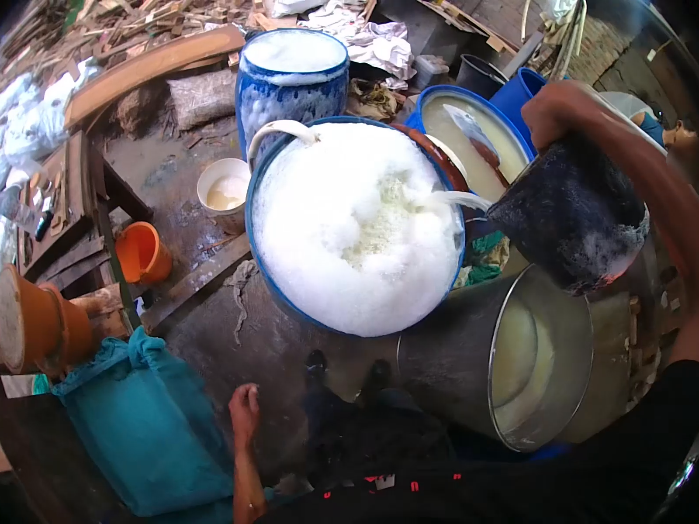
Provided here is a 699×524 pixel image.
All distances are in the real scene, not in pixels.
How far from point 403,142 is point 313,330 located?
1.07m

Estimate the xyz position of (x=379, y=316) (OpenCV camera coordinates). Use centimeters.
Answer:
(6.1, 11.2, 53.7)

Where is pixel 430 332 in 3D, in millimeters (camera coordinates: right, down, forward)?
(364, 317, 1134)

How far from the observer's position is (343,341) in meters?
1.44

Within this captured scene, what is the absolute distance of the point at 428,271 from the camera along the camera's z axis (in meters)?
0.60

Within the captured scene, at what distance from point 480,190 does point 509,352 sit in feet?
2.39

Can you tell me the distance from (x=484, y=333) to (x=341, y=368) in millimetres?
854

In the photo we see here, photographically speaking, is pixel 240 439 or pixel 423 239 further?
pixel 423 239

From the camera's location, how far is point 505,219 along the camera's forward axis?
1.148 ft

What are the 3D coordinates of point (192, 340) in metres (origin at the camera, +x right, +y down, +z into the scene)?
(-0.821, 0.414, 1.182)

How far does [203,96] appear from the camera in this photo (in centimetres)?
143.6

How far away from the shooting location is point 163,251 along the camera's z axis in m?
1.16

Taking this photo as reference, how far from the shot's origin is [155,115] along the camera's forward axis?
147.5 cm

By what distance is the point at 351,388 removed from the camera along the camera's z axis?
1.32m

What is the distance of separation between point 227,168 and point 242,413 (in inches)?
47.65

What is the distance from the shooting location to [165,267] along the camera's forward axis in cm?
120.8

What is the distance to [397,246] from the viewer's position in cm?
61.4

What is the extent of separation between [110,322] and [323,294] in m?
0.74

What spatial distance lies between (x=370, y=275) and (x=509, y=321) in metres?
0.89
